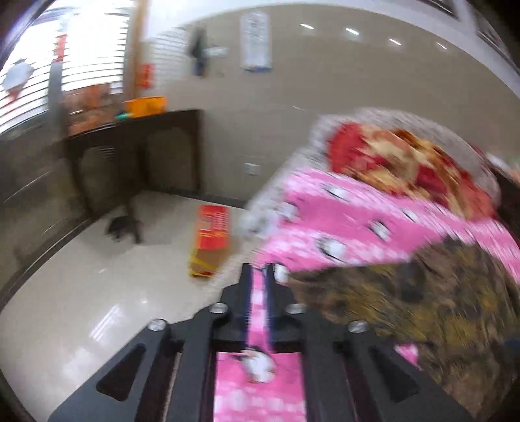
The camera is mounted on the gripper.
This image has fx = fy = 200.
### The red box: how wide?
The red box is roughly 19.2 centimeters across.

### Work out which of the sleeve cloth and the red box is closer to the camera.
Of the two, the sleeve cloth and the red box, the one nearest the camera is the sleeve cloth.

